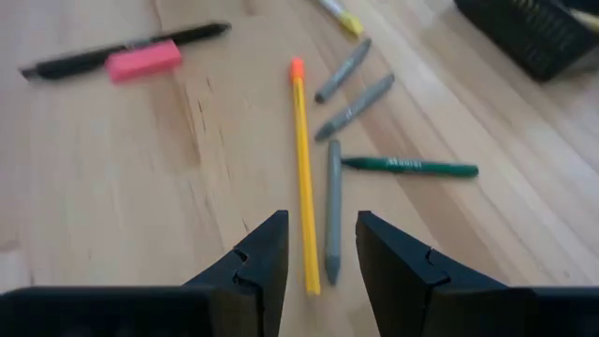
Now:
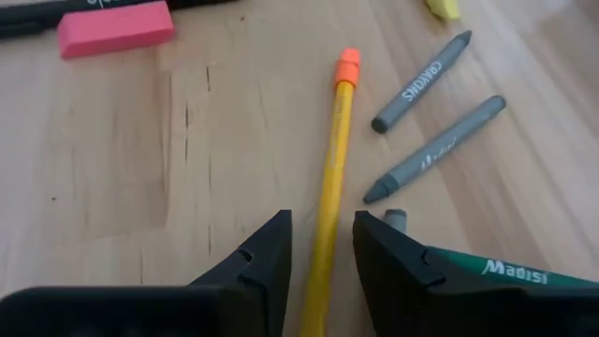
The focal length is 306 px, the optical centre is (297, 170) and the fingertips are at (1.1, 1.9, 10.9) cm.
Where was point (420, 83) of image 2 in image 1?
[341, 71]
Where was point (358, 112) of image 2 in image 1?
[306, 93]
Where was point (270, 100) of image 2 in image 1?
[251, 93]
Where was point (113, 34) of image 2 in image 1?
[144, 63]
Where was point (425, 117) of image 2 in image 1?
[347, 91]
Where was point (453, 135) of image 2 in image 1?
[364, 98]
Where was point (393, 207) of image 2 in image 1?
[332, 139]
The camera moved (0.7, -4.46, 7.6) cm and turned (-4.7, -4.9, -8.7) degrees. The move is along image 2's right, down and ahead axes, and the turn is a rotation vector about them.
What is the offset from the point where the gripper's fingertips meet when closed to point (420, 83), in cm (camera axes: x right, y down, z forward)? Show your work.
Match in image 1: (341, 71)
Lens distortion: small
Without the rotation = (341, 71) rotated by (4.7, 4.9, 8.7) degrees = (387, 51)
Disparity in x = 387 - 420 = -33 px
Pixels from centre = 387 - 297 = 90 px
Depth = (focal length × move right - pixels from centre × move ahead) / disparity = (306 × 0.7 - 90 × 7.6) / (-33) = (214.2 - 684) / (-33) = -469.8 / (-33) = 14.2 cm
Right of the camera = (x - centre x) × depth / focal length = (420 - 297) × 14.2 / 306 = 5.7 cm
Down from the camera = (y - centre y) × depth / focal length = (83 - 170) × 14.2 / 306 = -4.0 cm
Offset = (right, down, depth) - fingertips = (5.7, -4.0, 14.2) - (1.1, 1.9, 10.9) = (4.6, -5.9, 3.3) cm
Would the fingertips close on that exact spot? no
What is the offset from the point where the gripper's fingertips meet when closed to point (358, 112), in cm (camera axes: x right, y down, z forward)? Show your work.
Match in image 1: (306, 93)
Lens distortion: small
Without the rotation = (306, 93) rotated by (4.7, 4.9, 8.7) degrees = (347, 69)
Disparity in y = 69 - 112 = -43 px
Pixels from centre = 69 - 170 = -101 px
Depth = (focal length × move down - pixels from centre × move ahead) / disparity = (306 × (-4.46) - (-101) × 7.6) / (-43) = (-1364.76 - (-767.6)) / (-43) = -597.16 / (-43) = 13.9 cm
Right of the camera = (x - centre x) × depth / focal length = (358 - 297) × 13.9 / 306 = 2.8 cm
Down from the camera = (y - centre y) × depth / focal length = (112 - 170) × 13.9 / 306 = -2.6 cm
Offset = (right, down, depth) - fingertips = (2.8, -2.6, 13.9) - (1.1, 1.9, 10.9) = (1.7, -4.5, 3.0) cm
Would the fingertips close on that exact spot? no
